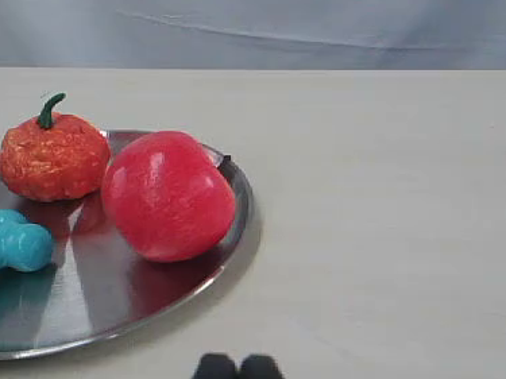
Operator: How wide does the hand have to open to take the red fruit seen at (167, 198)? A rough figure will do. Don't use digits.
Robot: three inches
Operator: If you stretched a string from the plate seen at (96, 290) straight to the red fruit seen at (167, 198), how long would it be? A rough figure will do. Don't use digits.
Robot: three inches
